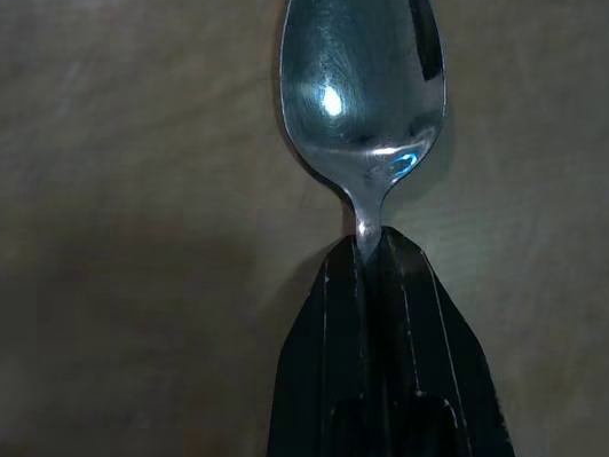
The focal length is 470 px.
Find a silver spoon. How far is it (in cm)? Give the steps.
Location: (361, 69)
Edges: (280, 93), (444, 85)
Span in the image = √((444 - 280)² + (93 - 85)²) = 164 px
Physical span ≈ 3.8 cm
Distance from the camera = focal length · physical span / span in the image = 470 · 3.8 / 164 = 10.9 cm
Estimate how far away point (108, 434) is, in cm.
9.7
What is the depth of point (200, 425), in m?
0.10
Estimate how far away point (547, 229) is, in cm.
12.4
